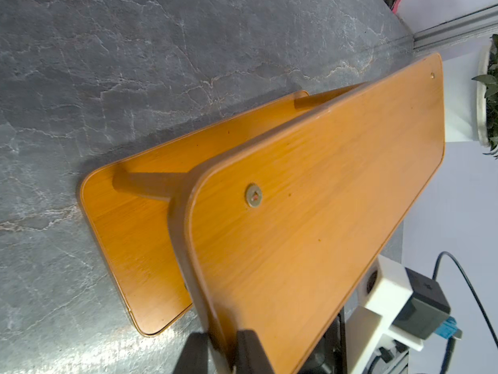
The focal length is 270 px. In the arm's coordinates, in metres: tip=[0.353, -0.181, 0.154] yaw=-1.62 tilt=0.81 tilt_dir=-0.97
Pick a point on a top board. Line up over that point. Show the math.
Top board: at (308, 204)
Spot straight below the gripper: (216, 345)
Error right in the image ~ 0.045 m
Error up in the image ~ 0.044 m
Image right, in the arm's axes = (cos(yaw), sin(yaw)) = (cos(-1.62), sin(-1.62)) = (-0.049, -0.999)
Image up, in the arm's axes = (-sin(yaw), cos(yaw)) = (0.999, -0.049)
Move = error right * image right + error up * image up = 0.045 * (-0.049, -0.999) + 0.044 * (0.999, -0.049) = (0.042, -0.047) m
Target = tip + move = (0.353, -0.181) + (0.042, -0.047) = (0.395, -0.228) m
Distance to move = sqrt(0.042**2 + (-0.047)**2) = 0.063 m
Lined up already (within 0.02 m)? 0.063 >= 0.02, so no
